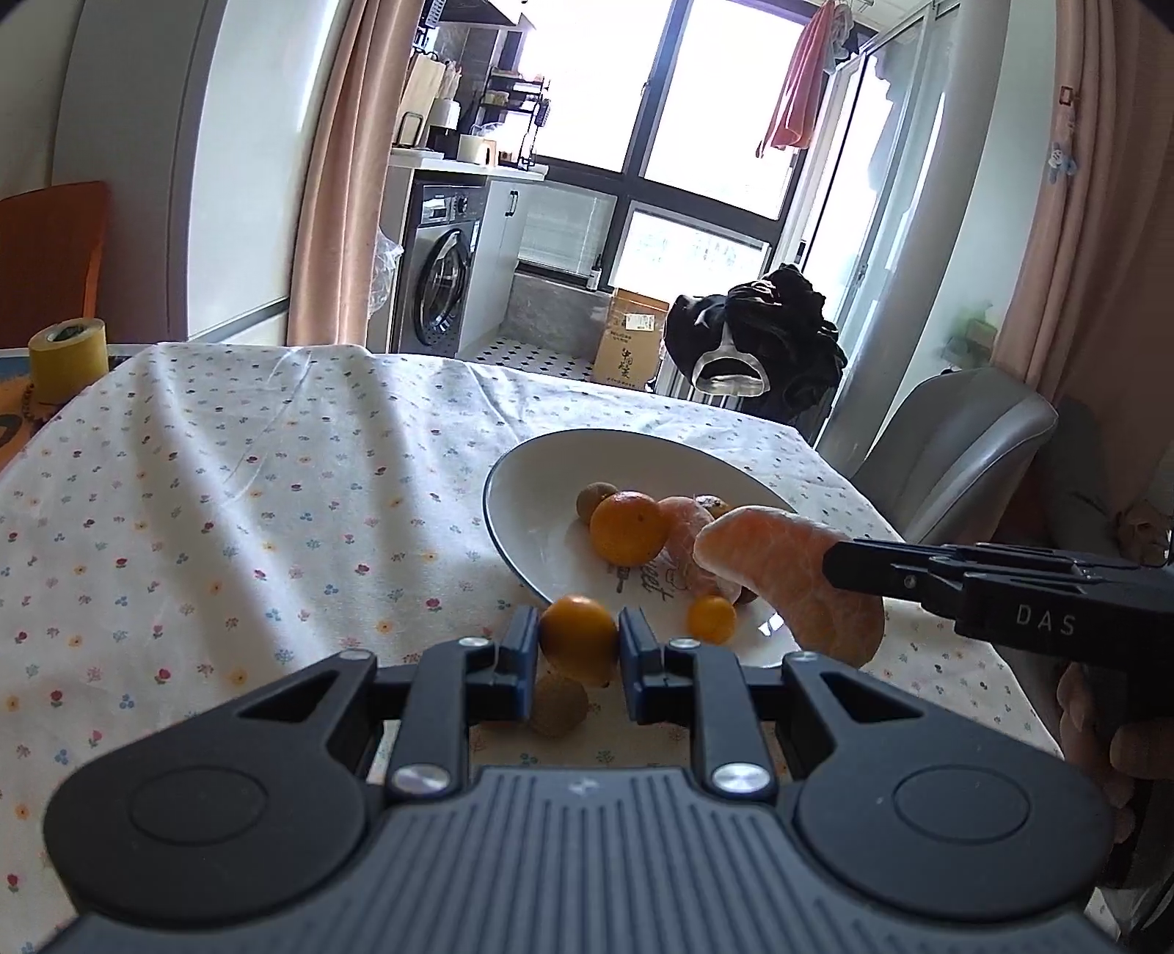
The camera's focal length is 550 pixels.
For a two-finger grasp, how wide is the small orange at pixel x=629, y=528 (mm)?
42
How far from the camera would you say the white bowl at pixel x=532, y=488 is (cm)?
32.0
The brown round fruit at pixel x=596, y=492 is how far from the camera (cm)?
32.6
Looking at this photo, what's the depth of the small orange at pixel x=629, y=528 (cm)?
29.5
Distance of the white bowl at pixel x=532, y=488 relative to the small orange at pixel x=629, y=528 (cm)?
6.4
